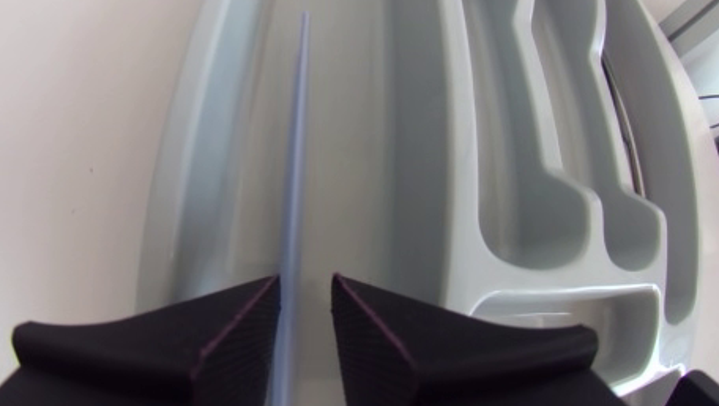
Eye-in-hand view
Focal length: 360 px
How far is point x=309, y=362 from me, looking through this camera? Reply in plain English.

The depth is 12.3 centimetres.

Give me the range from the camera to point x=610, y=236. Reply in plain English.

Approximately 14.6 centimetres.

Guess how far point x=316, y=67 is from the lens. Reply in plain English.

Point x=316, y=67 sits about 15.4 centimetres away.

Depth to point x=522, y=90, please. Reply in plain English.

15.9 centimetres, roughly.

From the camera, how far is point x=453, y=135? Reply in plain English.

Roughly 10.5 centimetres.

